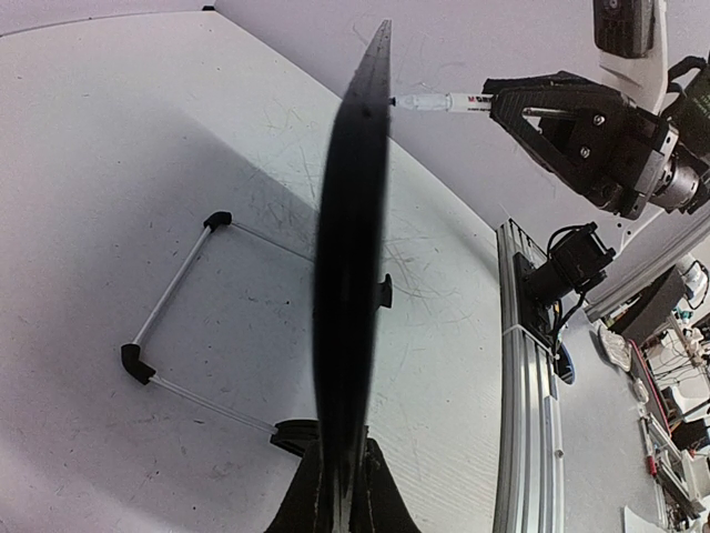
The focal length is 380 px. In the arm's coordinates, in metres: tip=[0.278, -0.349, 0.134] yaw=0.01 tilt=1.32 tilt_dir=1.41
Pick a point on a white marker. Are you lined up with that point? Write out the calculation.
White marker: at (455, 102)
Spot straight below the gripper: (214, 504)
Offset right in the picture ≈ 0.027 m
Offset up in the picture ≈ 0.157 m
Picture right, in the arm's axes = (cos(yaw), sin(yaw)) = (cos(0.01), sin(0.01)) = (1.000, 0.010)
Picture up, in the arm's axes = (-sin(yaw), cos(yaw)) = (-0.010, 1.000)
Move = offset right × picture right + offset up × picture up = 0.027 × (1.000, 0.010) + 0.157 × (-0.010, 1.000) = (0.025, 0.157) m
Goal = tip + move = (0.278, -0.349) + (0.025, 0.157) = (0.303, -0.192) m
Length of the move = √(0.025² + 0.157²) = 0.159 m
Lined up (within 0.02 m)? 0.159 ≥ 0.02, so no
